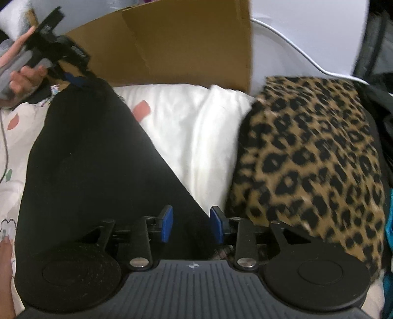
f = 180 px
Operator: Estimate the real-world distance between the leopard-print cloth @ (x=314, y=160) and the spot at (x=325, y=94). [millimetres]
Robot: ~145 mm
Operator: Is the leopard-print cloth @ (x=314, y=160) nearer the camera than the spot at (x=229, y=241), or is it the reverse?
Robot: the spot at (x=229, y=241)
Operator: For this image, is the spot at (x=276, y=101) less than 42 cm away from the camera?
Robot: yep
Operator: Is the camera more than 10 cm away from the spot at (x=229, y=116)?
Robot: yep
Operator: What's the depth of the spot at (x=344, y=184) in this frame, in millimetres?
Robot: ~147 mm
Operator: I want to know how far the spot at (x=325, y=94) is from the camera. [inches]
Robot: ~8.5 in
